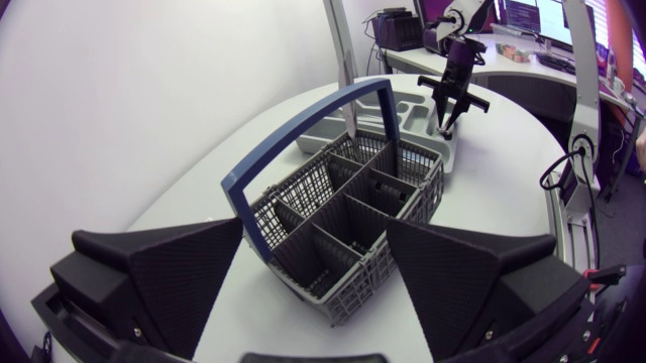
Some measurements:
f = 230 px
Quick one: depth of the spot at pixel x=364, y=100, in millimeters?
653mm.

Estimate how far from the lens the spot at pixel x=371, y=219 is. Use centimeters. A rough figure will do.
24cm, roughly.

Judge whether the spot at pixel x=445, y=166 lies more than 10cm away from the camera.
yes

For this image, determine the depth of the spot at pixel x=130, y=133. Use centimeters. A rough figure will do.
48cm from the camera.

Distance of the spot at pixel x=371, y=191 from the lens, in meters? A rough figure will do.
0.28m, roughly.

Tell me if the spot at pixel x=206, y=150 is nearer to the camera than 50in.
yes

